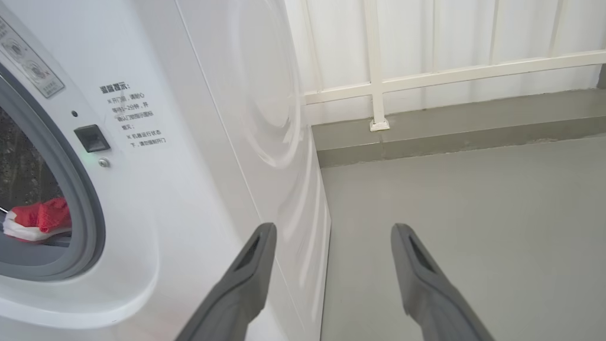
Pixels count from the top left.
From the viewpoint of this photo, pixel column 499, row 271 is 546 mm away.
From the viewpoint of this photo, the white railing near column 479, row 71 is 921 mm away.
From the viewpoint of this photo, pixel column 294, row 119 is 512 mm away.
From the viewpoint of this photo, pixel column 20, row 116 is 248 mm away.
